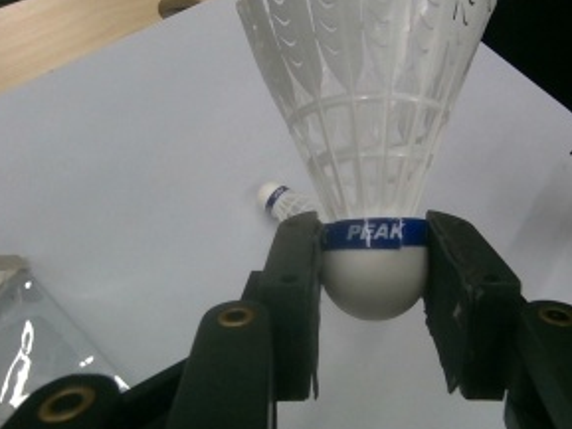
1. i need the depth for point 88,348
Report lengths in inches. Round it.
11 inches
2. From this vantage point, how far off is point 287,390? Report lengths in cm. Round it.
8 centimetres
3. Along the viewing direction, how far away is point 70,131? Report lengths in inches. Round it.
14 inches
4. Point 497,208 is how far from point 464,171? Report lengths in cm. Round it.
5 centimetres
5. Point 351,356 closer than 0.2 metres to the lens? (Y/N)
N
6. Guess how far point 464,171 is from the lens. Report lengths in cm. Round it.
41 centimetres
